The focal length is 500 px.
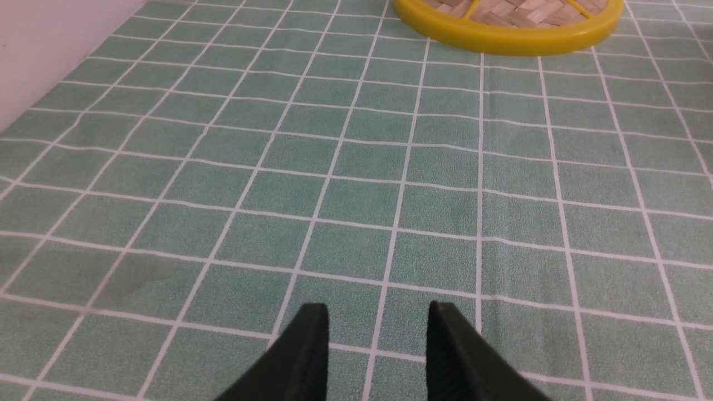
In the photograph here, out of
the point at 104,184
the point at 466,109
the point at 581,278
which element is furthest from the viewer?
the point at 466,109

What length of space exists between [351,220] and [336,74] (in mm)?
175

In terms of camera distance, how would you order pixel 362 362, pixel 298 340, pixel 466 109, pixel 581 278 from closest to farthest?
pixel 298 340
pixel 362 362
pixel 581 278
pixel 466 109

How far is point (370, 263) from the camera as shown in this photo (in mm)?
276

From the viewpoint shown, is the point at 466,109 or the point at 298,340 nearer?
the point at 298,340

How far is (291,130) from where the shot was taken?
372 millimetres

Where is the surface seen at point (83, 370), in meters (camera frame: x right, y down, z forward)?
(-0.129, 0.076, 0.236)

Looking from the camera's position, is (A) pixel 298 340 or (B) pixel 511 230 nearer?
(A) pixel 298 340

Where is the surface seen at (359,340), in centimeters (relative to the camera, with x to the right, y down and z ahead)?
(0.0, 6.4, 24.0)

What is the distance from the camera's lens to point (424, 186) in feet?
1.06

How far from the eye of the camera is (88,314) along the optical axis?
0.26m

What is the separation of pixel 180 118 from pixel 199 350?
204mm

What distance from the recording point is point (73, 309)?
0.854 feet

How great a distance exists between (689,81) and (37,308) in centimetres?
49.7

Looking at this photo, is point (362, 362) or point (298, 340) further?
point (362, 362)

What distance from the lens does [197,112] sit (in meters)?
0.39

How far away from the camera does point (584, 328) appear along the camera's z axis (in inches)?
9.67

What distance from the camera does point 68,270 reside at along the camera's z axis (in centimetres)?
27.9

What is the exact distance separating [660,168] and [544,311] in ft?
0.52

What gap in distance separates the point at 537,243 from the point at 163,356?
0.21 m

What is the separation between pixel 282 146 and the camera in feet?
1.17

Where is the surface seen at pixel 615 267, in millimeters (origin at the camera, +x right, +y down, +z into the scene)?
(139, 33, 275)

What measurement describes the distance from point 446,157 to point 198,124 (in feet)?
0.61
